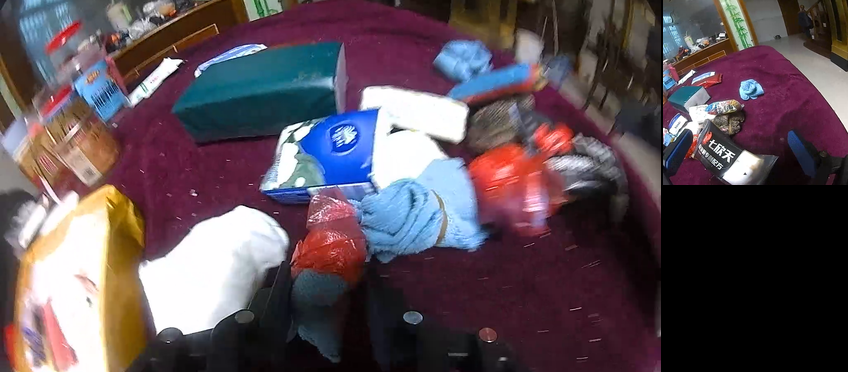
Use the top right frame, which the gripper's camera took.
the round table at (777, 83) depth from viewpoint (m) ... 0.300
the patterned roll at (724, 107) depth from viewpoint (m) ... 0.173
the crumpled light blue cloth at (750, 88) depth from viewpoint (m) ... 0.258
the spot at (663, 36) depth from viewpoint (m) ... 1.082
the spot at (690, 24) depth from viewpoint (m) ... 1.068
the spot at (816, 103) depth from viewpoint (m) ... 0.204
